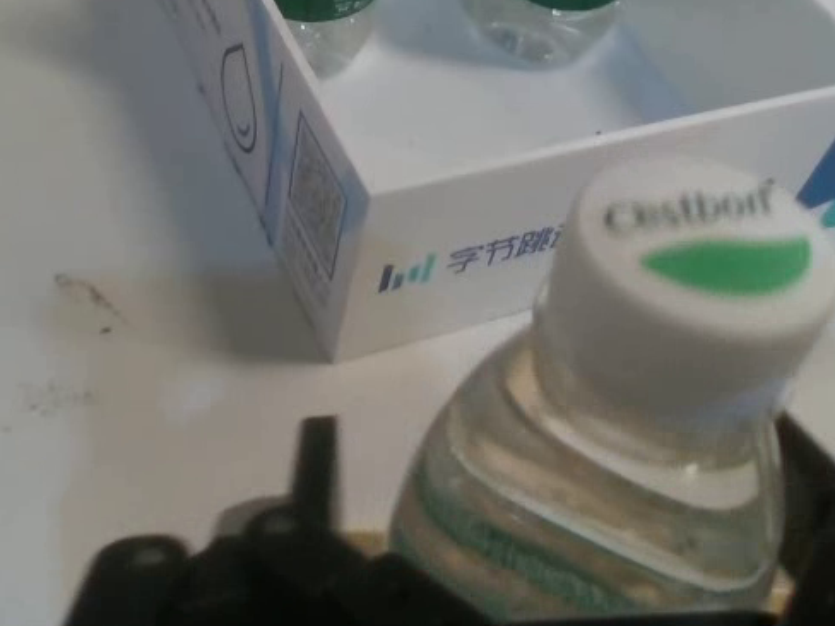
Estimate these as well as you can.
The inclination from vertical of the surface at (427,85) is 89°.
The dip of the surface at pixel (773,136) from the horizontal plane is 88°.
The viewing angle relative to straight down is 39°.
